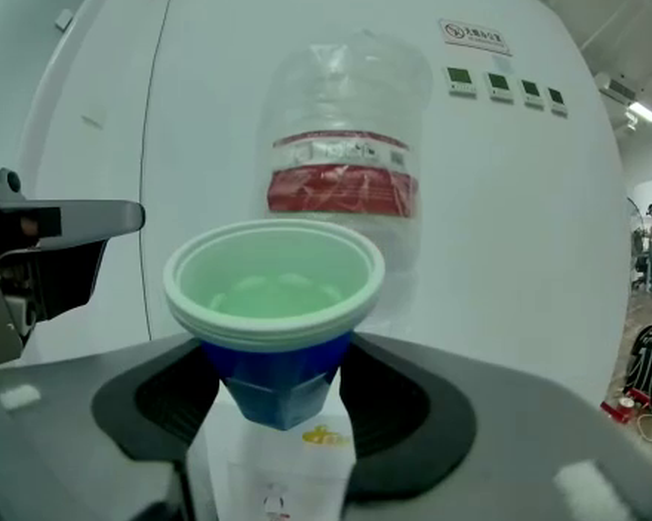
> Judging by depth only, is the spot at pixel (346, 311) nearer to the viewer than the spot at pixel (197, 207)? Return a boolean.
True
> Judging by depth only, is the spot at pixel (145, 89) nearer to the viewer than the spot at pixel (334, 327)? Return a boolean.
False
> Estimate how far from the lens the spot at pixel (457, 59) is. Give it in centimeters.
48.2 cm.
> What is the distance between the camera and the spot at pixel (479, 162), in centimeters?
50.8 cm.
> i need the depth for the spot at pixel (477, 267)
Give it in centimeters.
52.8 cm.
